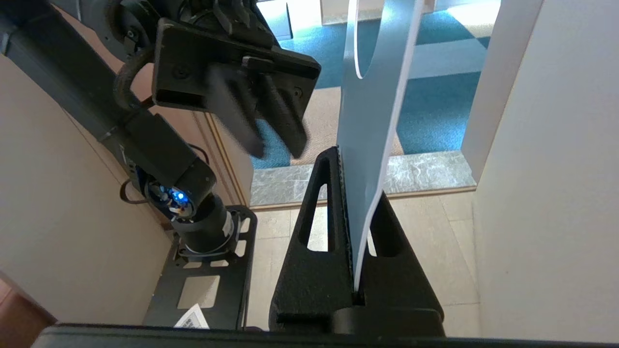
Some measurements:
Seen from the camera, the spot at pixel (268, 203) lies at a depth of 1.30 metres.
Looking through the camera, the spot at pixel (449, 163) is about 1.34 metres away.
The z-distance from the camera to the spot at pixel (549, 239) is 0.57 metres.
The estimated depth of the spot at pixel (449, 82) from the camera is 1.83 metres.
